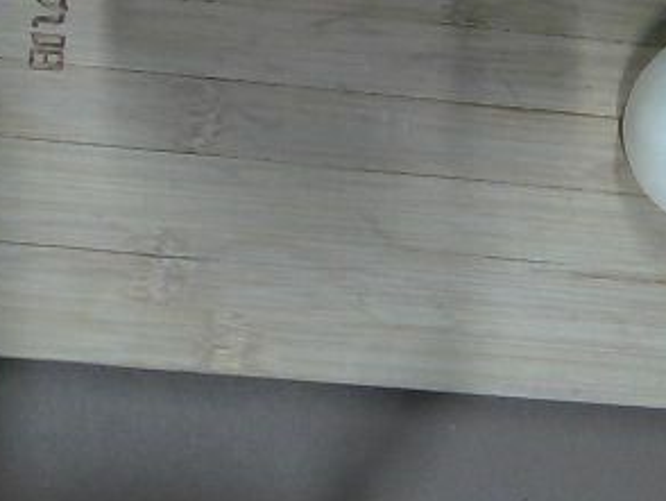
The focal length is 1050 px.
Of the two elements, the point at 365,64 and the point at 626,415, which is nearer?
the point at 365,64

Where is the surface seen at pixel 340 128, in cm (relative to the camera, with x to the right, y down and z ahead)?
(0.2, -3.6, 30.7)

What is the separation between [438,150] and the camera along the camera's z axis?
31.2cm

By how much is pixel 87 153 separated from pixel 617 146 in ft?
0.51

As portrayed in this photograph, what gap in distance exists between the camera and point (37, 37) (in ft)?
0.95

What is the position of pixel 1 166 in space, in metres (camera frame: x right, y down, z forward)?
(-0.096, -0.024, 0.295)

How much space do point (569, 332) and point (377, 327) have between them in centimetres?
5.8

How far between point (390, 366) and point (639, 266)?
3.17 inches

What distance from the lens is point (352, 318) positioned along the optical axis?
1.036 ft

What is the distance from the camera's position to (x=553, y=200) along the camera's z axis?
31.9 cm

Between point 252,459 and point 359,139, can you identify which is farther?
point 252,459

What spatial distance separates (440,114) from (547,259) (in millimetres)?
54

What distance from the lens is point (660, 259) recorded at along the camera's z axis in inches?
12.83

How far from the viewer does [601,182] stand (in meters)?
0.32

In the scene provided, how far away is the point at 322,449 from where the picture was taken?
0.34 metres

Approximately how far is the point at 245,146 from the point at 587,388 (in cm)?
12.7

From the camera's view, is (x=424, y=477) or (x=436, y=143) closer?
(x=436, y=143)

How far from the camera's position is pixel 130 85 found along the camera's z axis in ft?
0.97

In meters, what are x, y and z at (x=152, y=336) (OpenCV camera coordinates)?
(-0.053, 0.025, 0.308)

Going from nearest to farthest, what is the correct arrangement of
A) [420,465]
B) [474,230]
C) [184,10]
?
[184,10] < [474,230] < [420,465]

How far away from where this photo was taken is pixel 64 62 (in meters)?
0.29

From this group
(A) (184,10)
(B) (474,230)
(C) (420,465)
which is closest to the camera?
(A) (184,10)

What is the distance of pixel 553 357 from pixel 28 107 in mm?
172
